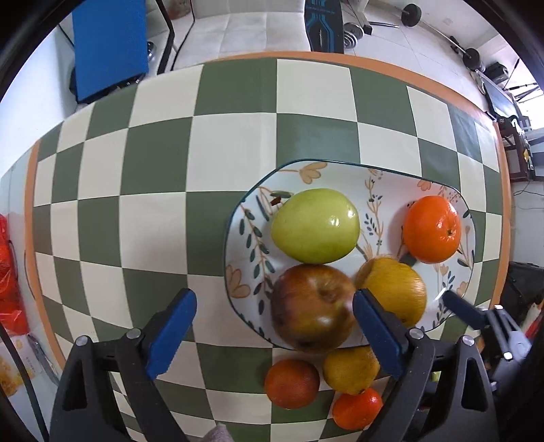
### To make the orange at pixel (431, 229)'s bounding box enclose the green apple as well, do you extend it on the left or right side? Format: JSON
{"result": "left"}

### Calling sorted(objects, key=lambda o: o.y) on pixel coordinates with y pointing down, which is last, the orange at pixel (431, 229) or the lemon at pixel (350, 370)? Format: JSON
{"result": "the lemon"}

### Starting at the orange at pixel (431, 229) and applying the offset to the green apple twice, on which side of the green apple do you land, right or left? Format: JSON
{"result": "left"}

